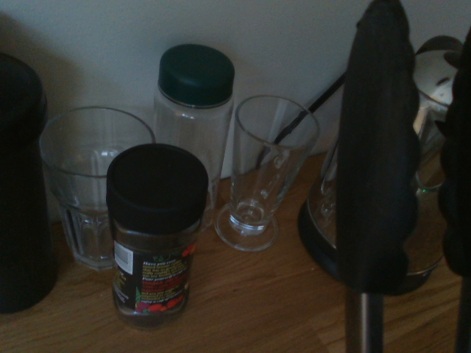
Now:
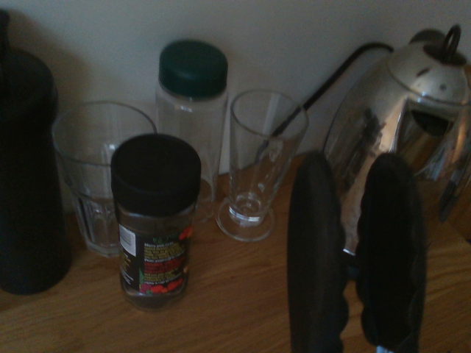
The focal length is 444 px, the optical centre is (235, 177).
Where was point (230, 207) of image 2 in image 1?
[231, 215]
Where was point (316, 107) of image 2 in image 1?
[320, 109]
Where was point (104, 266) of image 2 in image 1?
[97, 280]
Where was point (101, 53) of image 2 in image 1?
[95, 53]
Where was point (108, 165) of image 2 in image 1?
[101, 176]
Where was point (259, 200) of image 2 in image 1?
[262, 208]
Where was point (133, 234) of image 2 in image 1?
[131, 252]
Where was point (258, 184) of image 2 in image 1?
[261, 191]
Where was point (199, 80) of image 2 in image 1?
[203, 85]
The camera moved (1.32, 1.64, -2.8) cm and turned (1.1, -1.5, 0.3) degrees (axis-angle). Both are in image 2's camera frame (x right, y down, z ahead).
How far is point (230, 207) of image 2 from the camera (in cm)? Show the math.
In image 1: (231, 215)
Lens distortion: small
Without the rotation = (231, 215) rotated by (-1.1, 1.5, -0.3) degrees = (243, 224)
Shift in y = 224 - 207 = 17 px
Pixels from centre = 224 - 177 = 47 px
Depth = (focal length * move down - pixels from centre * move ahead) / shift = (444 * 1.64 - 47 * (-2.8)) / 17 = (728.16 - (-131.6)) / 17 = 859.76 / 17 = 50.6 cm
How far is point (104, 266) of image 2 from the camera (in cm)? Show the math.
In image 1: (97, 280)
Lens distortion: small
Without the rotation = (97, 280) rotated by (-1.1, 1.5, -0.3) degrees = (110, 289)
Shift in y = 289 - 266 = 23 px
Pixels from centre = 289 - 177 = 112 px
Depth = (focal length * move down - pixels from centre * move ahead) / shift = (444 * 1.64 - 112 * (-2.8)) / 23 = (728.16 - (-313.6)) / 23 = 1041.76 / 23 = 45.3 cm
